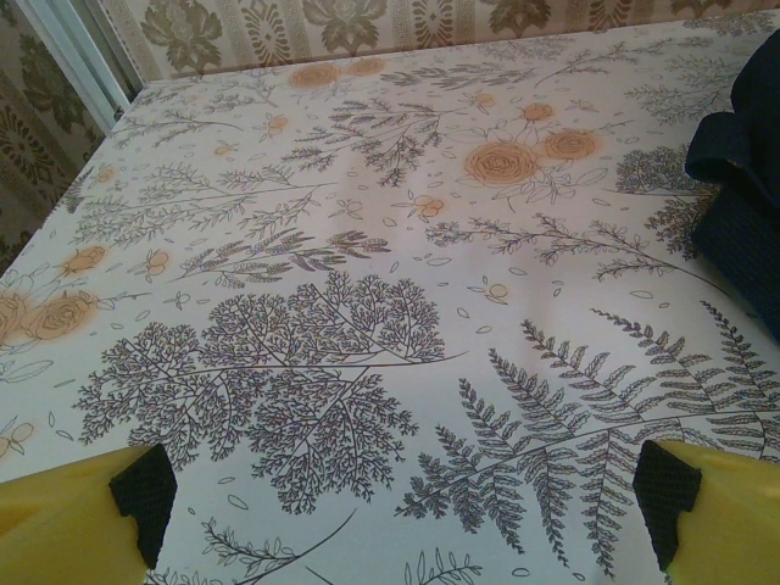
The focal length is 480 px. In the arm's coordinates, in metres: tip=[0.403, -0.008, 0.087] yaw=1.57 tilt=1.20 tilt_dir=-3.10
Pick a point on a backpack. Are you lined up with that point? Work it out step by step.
Backpack: pixel (745, 206)
Spot straight below the gripper: (429, 558)
Error right in the image: about 0.133 m
Error up in the image: about 0.110 m
Image right, in the arm's axes = (cos(yaw), sin(yaw)) = (cos(1.57), sin(1.57)) = (0.001, 1.000)
Image up, in the arm's axes = (-sin(yaw), cos(yaw)) = (-1.000, 0.001)
Move = error right * image right + error up * image up = 0.133 * (0.001, 1.000) + 0.110 * (-1.000, 0.001) = (-0.110, 0.133) m
New position = tip + move = (0.403, -0.008) + (-0.110, 0.133) = (0.293, 0.125) m
Distance to move = sqrt((-0.110)^2 + 0.133^2) = 0.173 m
Lined up (within 0.02 m)? 0.173 >= 0.02, so no
